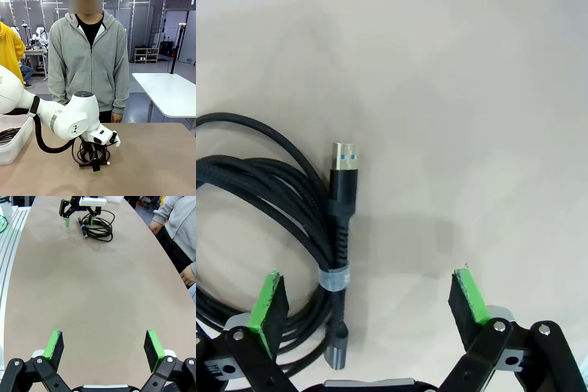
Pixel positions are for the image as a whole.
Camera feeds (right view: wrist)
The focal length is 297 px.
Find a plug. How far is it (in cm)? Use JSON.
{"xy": [344, 157], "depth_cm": 13.4}
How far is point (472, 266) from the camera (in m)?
0.161
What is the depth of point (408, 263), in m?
0.161
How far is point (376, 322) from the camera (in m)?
0.174
